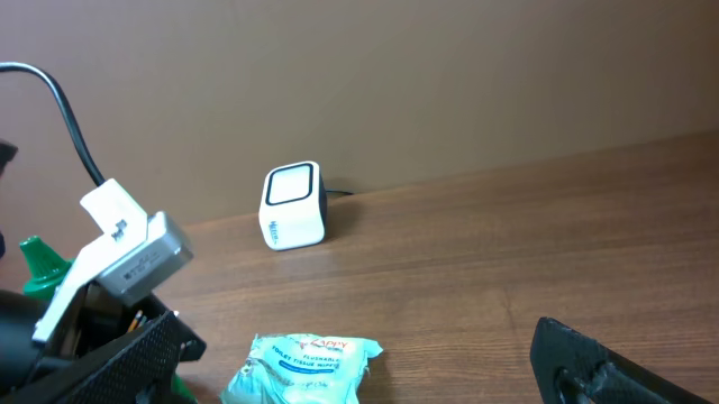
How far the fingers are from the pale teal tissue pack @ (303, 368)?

The pale teal tissue pack @ (303, 368) sits 22.5cm from the gripper's fingertips.

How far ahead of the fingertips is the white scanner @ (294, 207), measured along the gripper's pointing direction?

Along where the gripper points, the separation between its tips and the white scanner @ (294, 207) is 38.6cm.

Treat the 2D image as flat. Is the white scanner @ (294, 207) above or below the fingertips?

In the 2D image, the white scanner @ (294, 207) is above the fingertips.

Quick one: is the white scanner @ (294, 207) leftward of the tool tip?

yes

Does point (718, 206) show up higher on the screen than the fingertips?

Yes.

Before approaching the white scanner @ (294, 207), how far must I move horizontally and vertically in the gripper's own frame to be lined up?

The in-plane displacement from the gripper axis to the white scanner @ (294, 207) amounts to 8.8cm to the left and 14.8cm down.

